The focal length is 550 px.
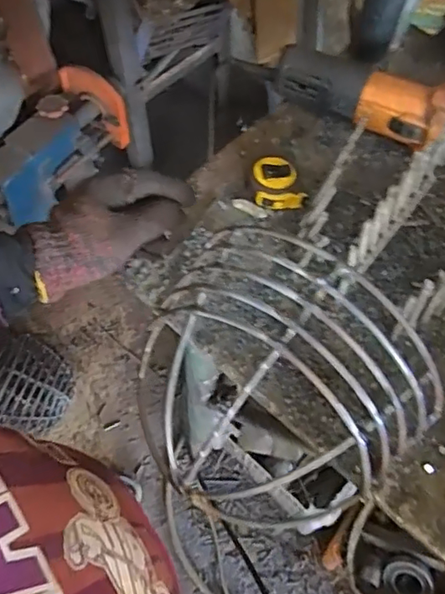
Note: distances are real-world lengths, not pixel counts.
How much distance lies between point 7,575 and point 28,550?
0.018 meters

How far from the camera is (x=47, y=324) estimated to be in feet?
4.848

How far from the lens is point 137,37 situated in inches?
48.31

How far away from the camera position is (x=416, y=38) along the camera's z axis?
69.1 cm

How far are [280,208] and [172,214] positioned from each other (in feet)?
0.436

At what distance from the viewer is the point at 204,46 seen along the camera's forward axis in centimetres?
140.5

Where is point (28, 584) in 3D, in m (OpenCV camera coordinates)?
(-0.089, 0.131, 0.277)

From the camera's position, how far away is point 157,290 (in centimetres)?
51.4

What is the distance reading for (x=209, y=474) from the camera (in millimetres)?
1285

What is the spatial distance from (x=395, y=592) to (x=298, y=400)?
30.06 inches

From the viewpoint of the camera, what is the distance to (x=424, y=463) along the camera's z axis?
459mm

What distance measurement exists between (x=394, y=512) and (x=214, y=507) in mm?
879

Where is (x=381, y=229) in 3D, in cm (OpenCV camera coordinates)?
(14.5, -6.4, 48.7)

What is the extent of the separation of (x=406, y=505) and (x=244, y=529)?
2.892 ft

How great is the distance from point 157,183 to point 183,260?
0.090 m

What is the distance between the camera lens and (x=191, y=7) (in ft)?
4.020

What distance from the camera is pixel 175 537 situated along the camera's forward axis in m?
1.247

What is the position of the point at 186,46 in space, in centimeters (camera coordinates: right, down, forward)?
(-9.4, -66.6, 138.1)
